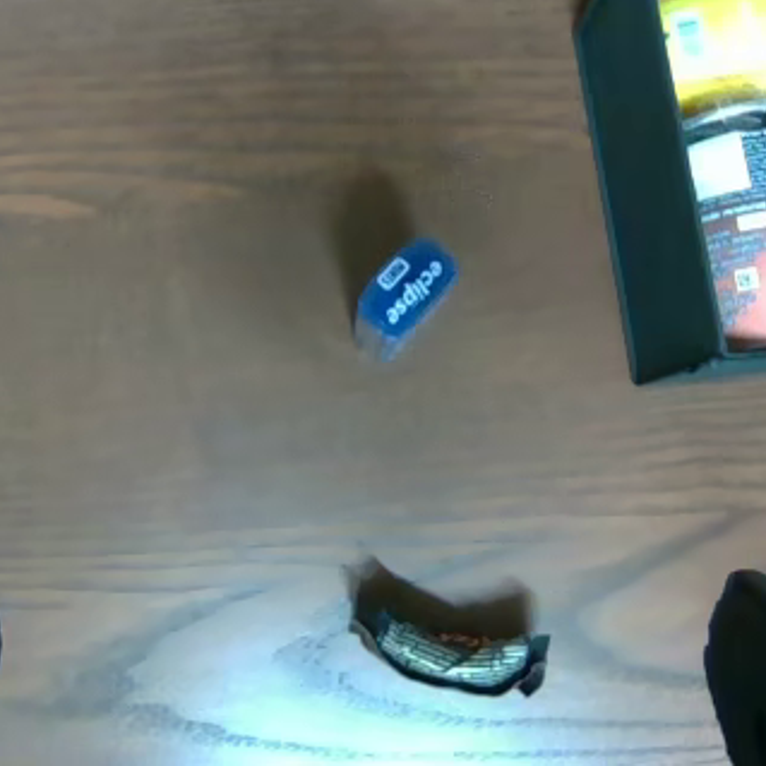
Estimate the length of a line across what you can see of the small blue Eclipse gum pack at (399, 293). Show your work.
Real span ≈ 2.4 cm
Edges: (378, 274), (426, 317)
Span in pixels = √((426 - 378)² + (317 - 274)²) = 64 px
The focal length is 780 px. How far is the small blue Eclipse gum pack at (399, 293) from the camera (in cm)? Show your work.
Depth = focal length × real span / span in pixels = 780 × 2.4 / 64 = 29.2 cm
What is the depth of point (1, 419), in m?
0.357
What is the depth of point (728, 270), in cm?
30.2
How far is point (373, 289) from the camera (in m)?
0.288
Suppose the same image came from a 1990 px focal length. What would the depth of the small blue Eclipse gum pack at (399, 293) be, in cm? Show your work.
Depth = focal length × real span / span in pixels = 1990 × 2.4 / 64 = 74.6 cm
